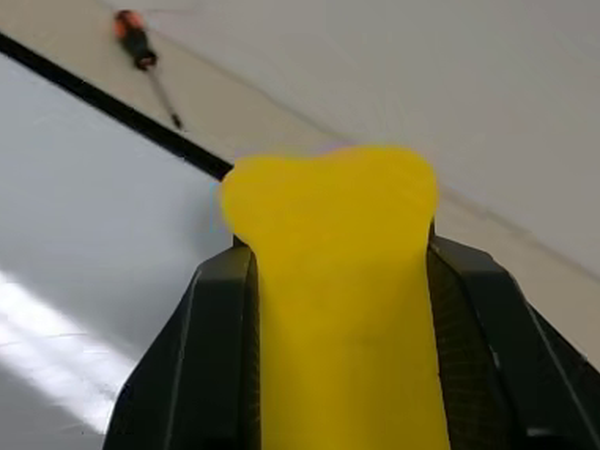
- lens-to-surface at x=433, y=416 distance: 8.9 centimetres.
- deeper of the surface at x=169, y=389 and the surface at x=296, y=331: The surface at x=296, y=331.
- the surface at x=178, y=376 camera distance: 6.7 centimetres.
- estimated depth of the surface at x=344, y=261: 9.8 centimetres.
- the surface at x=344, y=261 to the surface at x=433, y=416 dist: 2.6 centimetres.
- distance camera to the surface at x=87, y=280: 12.8 centimetres.
